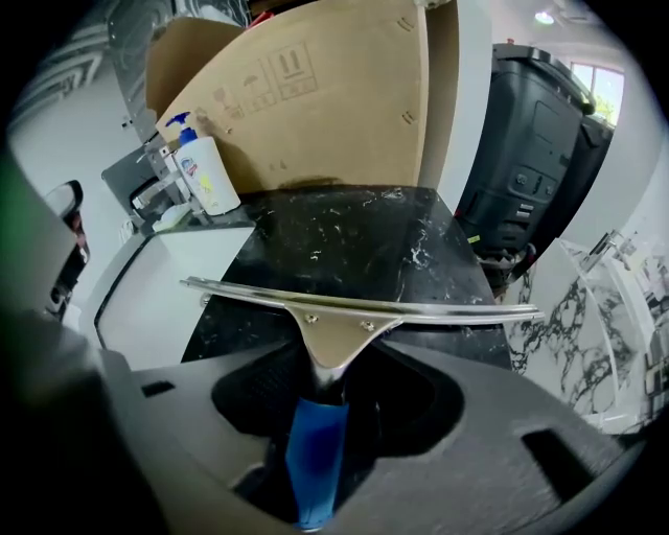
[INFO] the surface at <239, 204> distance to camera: 28.2cm.
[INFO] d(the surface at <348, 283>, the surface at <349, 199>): 16.1cm.
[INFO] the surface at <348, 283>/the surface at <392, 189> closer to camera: The surface at <348, 283>.
